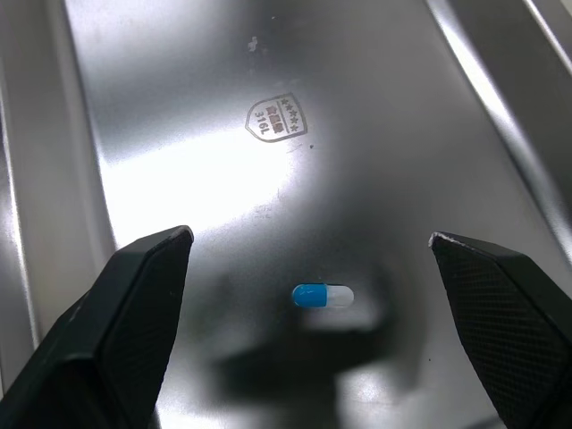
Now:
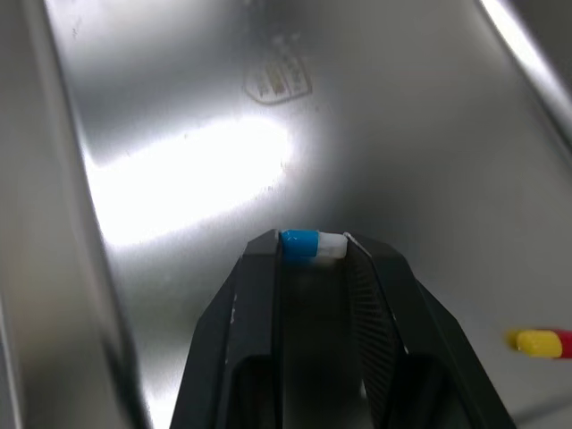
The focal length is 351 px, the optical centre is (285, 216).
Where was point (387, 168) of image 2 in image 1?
[371, 202]
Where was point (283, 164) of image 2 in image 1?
[279, 196]
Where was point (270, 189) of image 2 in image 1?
[267, 217]
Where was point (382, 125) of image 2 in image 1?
[369, 163]
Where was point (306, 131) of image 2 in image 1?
[301, 166]
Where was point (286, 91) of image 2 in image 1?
[284, 130]
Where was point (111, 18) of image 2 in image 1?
[130, 57]
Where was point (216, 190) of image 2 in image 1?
[219, 217]
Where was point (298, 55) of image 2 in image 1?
[296, 98]
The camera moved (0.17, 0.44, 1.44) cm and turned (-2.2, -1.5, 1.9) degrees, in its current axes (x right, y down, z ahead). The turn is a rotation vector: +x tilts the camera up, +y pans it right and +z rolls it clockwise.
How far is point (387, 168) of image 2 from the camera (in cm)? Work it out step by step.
In image 1: (371, 202)
Lens distortion: small
With the camera's turn undone = (371, 202) rotated by (2.2, 1.5, -1.9) degrees = (380, 185)
Disparity in y = 185 - 168 = 17 px
Pixels from centre = 185 - 216 = -31 px
Depth = (focal length * move down - pixels from centre * move ahead) / disparity = (351 * 0.44 - (-31) * 1.44) / 17 = (154.44 - (-44.64)) / 17 = 199.08 / 17 = 11.7 cm
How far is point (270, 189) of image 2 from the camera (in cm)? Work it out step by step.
In image 1: (267, 217)
Lens distortion: small
With the camera's turn undone = (267, 217) rotated by (2.2, 1.5, -1.9) degrees = (276, 204)
Disparity in y = 204 - 189 = 15 px
Pixels from centre = 204 - 216 = -12 px
Depth = (focal length * move down - pixels from centre * move ahead) / disparity = (351 * 0.44 - (-12) * 1.44) / 15 = (154.44 - (-17.28)) / 15 = 171.72 / 15 = 11.4 cm
